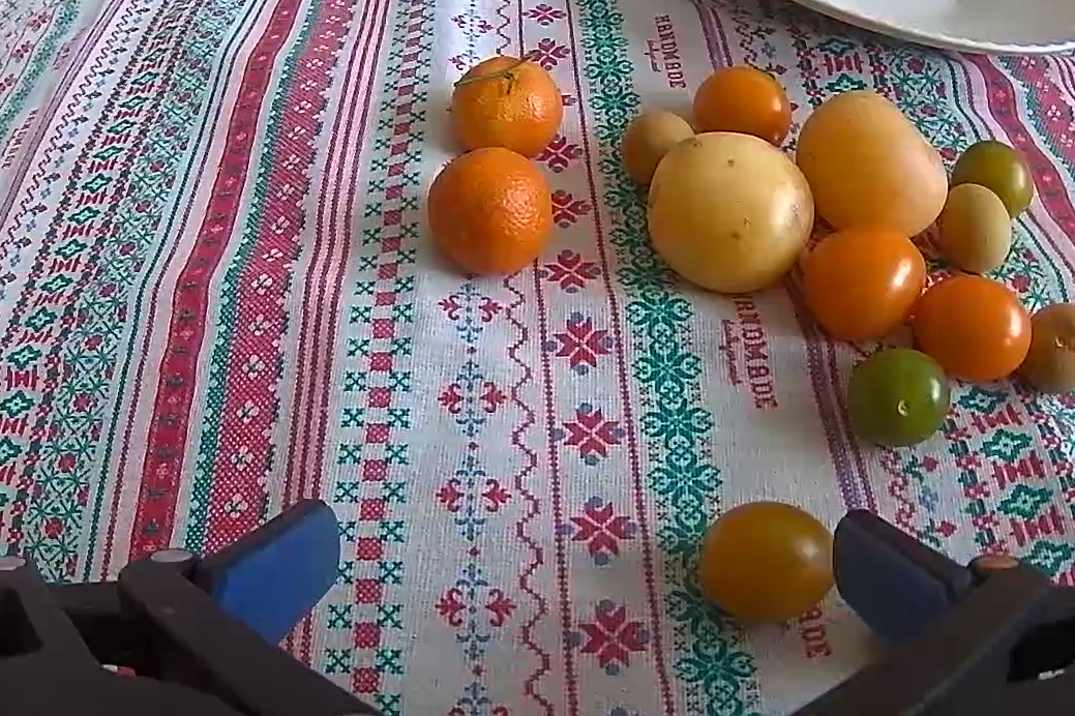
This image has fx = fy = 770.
Operator: If the image were rotated 180 degrees, which side would the olive-amber round tomato at (767, 558) be on, left or right?
Robot: left
Operator: Pushing the olive-amber round tomato at (767, 558) from its left side in the image, would it travel toward the edge or the middle of the photo?
Robot: the edge
Operator: The yellow fruit at (733, 212) never gets reached by a sideways scan starting at the image centre if the scan goes which way, right or left?
Robot: left
